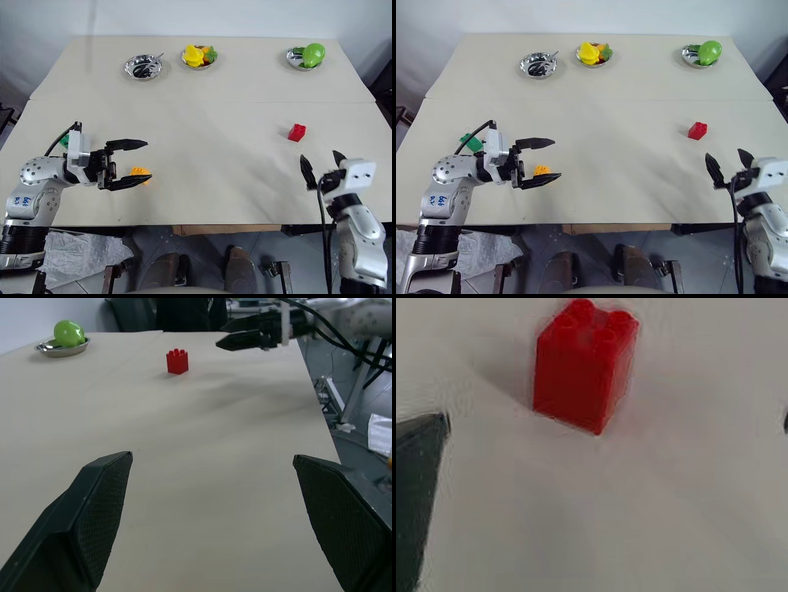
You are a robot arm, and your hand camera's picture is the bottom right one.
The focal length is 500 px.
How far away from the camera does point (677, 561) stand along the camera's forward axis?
0.519 feet

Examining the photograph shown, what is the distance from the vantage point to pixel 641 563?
0.518 feet

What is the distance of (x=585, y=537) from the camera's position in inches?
6.49

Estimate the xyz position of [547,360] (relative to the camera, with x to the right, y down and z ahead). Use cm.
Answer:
(-1.7, -3.2, 18.5)

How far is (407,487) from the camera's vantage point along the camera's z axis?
0.265 feet

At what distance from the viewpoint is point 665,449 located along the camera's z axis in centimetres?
20.1

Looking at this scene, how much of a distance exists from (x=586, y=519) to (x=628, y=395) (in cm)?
7.3

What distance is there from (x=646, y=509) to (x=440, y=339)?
0.448 feet

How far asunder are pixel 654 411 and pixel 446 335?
0.111 metres

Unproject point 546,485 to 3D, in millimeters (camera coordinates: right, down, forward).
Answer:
(-17, 14, 182)

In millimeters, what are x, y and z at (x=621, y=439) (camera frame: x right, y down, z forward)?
(12, -3, 205)

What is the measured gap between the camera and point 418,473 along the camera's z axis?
8.6cm

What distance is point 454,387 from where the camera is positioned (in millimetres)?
218

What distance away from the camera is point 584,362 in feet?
0.588

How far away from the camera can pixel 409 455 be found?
8.1 cm

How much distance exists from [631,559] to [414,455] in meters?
0.093
